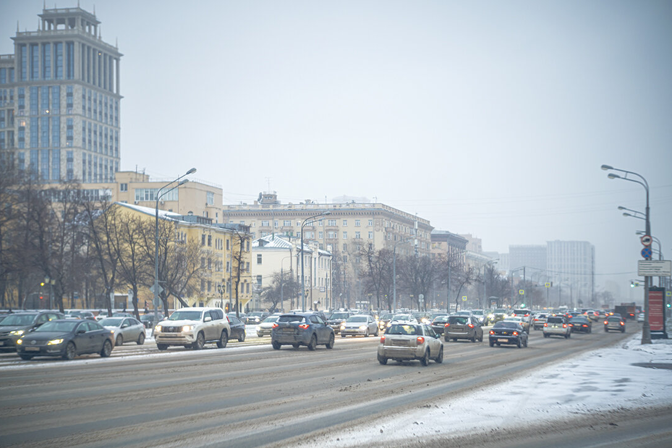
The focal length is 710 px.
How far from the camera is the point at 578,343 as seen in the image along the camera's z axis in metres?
45.1

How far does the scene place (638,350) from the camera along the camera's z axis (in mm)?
36953

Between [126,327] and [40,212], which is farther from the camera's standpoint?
[40,212]

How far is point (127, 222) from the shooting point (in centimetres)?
7353

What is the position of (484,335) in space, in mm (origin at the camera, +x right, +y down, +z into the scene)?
(11687, 8766, 56123)

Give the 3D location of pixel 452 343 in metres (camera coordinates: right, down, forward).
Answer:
(6.93, 7.12, 42.29)

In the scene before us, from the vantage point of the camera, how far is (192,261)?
74.8 m

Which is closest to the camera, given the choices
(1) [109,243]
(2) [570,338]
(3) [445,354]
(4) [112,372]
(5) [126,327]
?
(4) [112,372]

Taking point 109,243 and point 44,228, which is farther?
point 109,243

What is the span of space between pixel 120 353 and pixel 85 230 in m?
47.9

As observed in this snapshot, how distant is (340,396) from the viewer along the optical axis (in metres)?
16.4

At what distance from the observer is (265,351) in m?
32.9

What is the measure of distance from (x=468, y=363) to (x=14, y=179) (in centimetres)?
4167

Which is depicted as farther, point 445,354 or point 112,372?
point 445,354

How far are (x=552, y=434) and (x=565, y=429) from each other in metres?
0.61

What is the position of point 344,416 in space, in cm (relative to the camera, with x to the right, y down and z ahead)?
(15, 362, 1341)

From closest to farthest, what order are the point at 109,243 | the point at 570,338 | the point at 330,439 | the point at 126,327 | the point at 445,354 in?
the point at 330,439 < the point at 445,354 < the point at 126,327 < the point at 570,338 < the point at 109,243

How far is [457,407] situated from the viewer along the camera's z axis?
14820 millimetres

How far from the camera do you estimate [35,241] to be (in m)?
64.8

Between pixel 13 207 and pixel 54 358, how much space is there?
3739cm

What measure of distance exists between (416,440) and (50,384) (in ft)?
35.6

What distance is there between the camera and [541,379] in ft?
69.5

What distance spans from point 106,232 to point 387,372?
5439 centimetres
